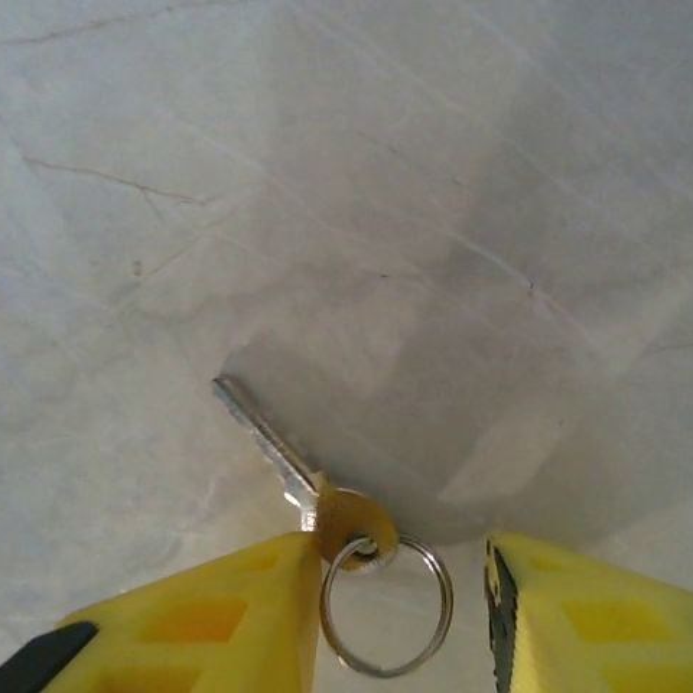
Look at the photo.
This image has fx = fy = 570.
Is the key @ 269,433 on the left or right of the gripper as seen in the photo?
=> Left.
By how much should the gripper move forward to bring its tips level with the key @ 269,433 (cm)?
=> 0.6 centimeters.
